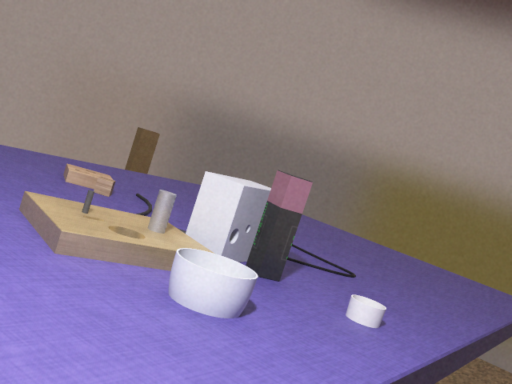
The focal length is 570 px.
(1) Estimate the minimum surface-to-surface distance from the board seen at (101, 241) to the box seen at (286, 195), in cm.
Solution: 6.4
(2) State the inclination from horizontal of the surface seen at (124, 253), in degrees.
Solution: 90
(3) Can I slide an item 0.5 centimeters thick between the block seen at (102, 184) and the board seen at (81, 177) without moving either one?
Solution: Yes
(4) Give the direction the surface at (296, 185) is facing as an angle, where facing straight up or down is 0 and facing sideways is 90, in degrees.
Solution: 90
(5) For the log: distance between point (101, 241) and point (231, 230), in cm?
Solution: 16.1
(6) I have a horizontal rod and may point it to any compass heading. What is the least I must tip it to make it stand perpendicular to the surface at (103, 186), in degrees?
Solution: 0
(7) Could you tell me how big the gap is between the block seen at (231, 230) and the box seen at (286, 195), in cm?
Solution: 1.1
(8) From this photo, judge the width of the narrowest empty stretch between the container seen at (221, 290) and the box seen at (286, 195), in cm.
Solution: 11.8
